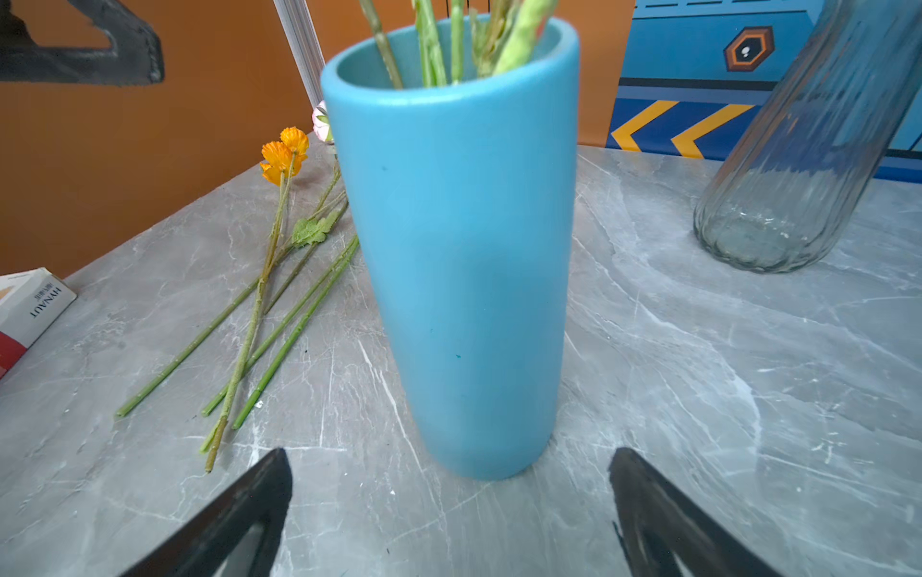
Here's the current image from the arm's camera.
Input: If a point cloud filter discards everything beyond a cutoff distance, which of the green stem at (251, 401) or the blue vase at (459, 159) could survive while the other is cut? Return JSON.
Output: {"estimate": "the blue vase"}
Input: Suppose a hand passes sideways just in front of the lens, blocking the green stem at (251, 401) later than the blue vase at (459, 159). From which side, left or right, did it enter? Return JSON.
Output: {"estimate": "right"}
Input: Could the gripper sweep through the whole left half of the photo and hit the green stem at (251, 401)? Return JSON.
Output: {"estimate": "yes"}
